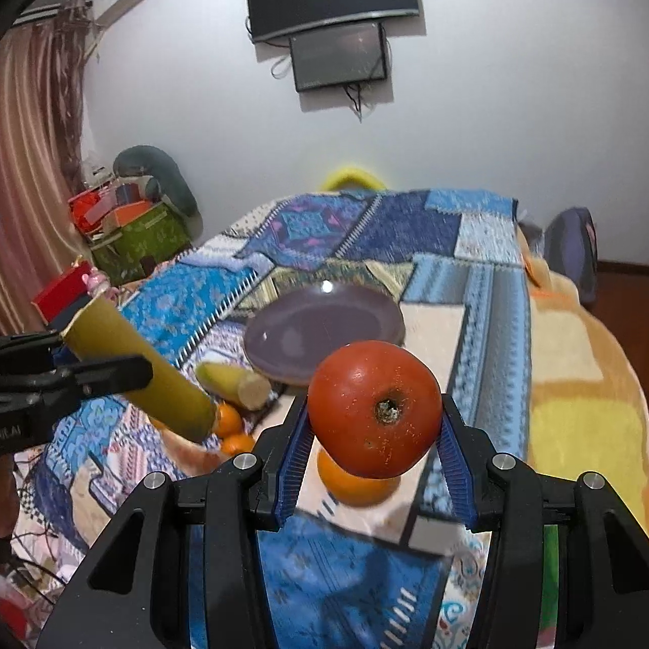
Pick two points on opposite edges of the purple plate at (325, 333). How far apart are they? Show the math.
True size ≈ 19.3 cm
Opposite edges: (248, 361), (391, 297)
Apparent size = √((391 - 248)² + (361 - 297)²) = 157 px
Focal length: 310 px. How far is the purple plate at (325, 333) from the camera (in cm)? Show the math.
Distance from the camera = focal length × true size / apparent size = 310 × 19.3 / 157 = 38.1 cm
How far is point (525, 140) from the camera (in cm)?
109.2
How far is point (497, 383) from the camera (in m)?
0.298
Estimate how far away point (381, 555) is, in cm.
18.6
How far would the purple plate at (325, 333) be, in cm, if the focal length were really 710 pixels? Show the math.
Distance from the camera = focal length × true size / apparent size = 710 × 19.3 / 157 = 87.3 cm
